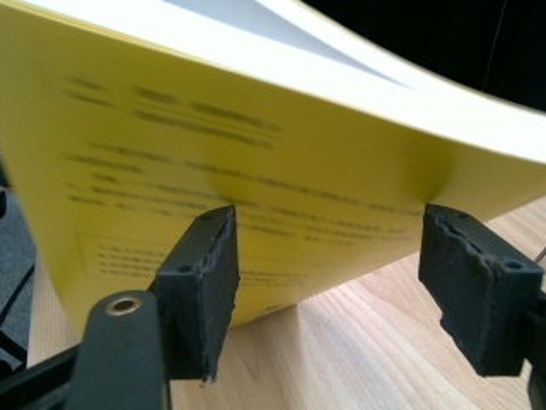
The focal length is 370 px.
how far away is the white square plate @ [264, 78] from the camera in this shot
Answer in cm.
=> not found
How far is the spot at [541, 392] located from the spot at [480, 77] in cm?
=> 158.0
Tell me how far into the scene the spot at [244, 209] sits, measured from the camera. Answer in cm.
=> 13.0
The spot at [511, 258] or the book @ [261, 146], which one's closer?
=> spot at [511, 258]
